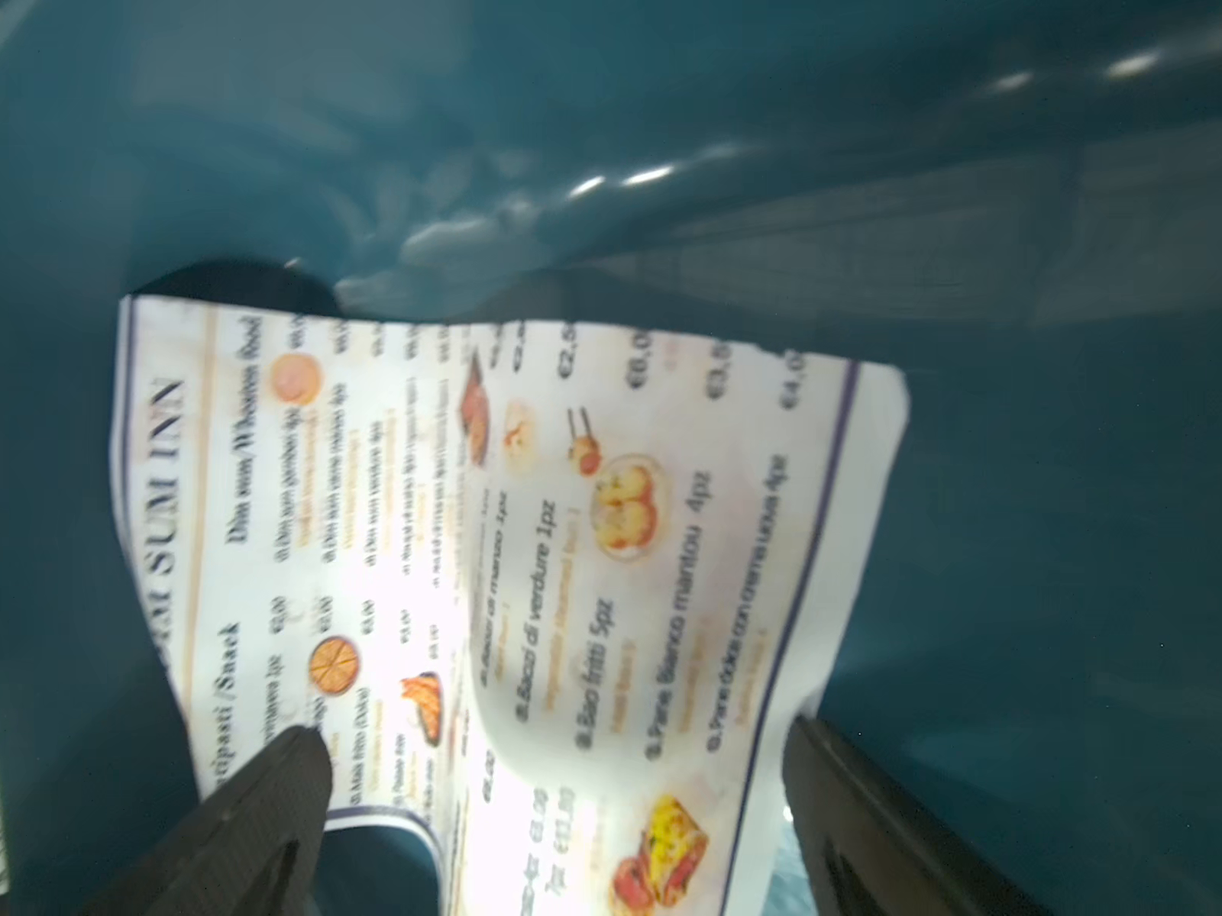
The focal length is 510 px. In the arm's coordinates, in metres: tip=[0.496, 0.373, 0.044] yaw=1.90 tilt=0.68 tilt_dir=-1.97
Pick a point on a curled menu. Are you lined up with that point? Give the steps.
Curled menu: at (502, 551)
Where the gripper would land if lowered straight down: (571, 737)
Offset right in the image ≈ -0.016 m
Offset up in the image ≈ 0.032 m
Image right, in the arm's axes = (cos(yaw), sin(yaw)) = (cos(1.90), sin(1.90)) = (-0.323, 0.946)
Image up, in the arm's axes = (-sin(yaw), cos(yaw)) = (-0.946, -0.323)
Move = offset right * image right + offset up * image up = -0.016 * (-0.323, 0.946) + 0.032 * (-0.946, -0.323) = (-0.025, -0.025) m
New position = tip + move = (0.496, 0.373) + (-0.025, -0.025) = (0.471, 0.348) m
Distance to move = sqrt((-0.025)^2 + (-0.025)^2) = 0.035 m
Lined up (within 0.02 m)? 0.035 >= 0.02, so no
